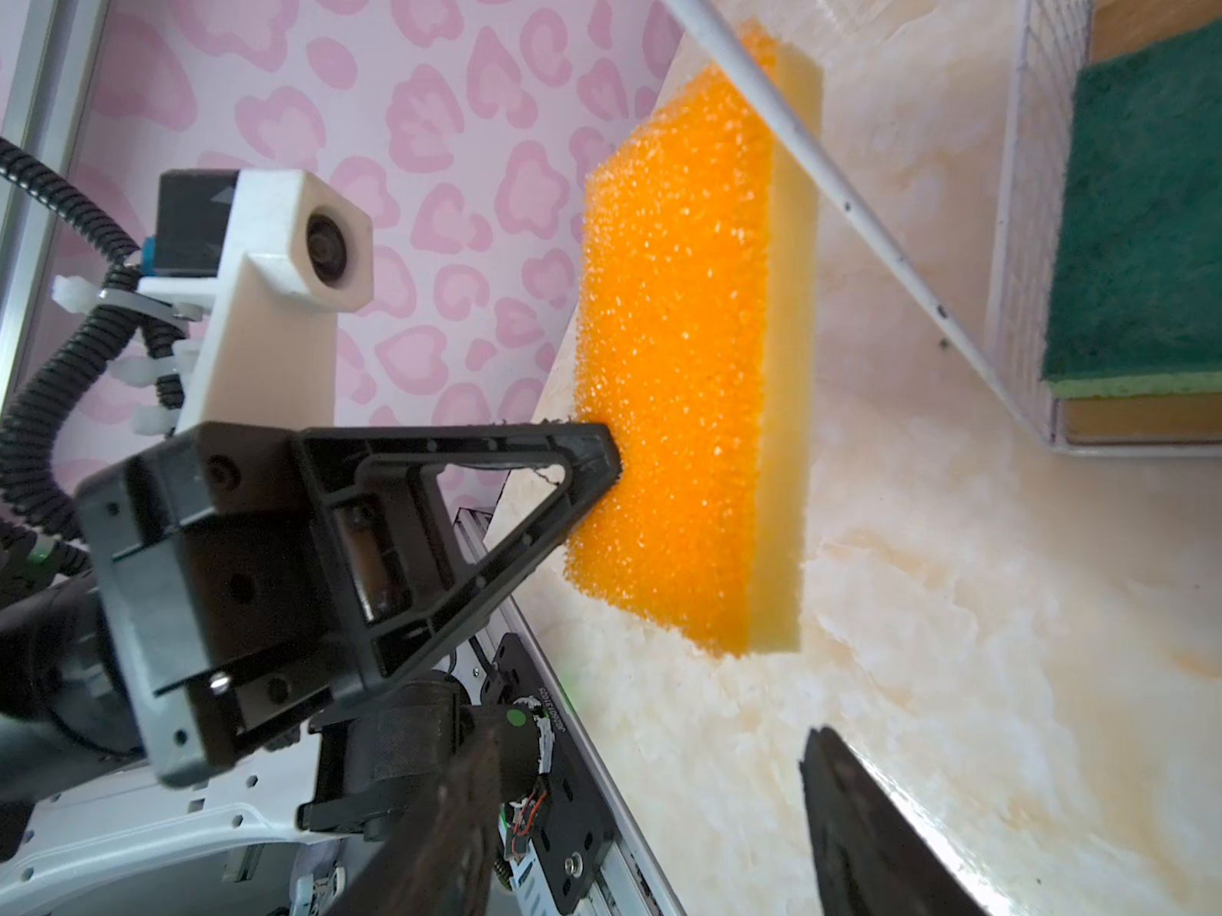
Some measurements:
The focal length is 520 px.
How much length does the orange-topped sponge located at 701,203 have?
approx. 0.114 m
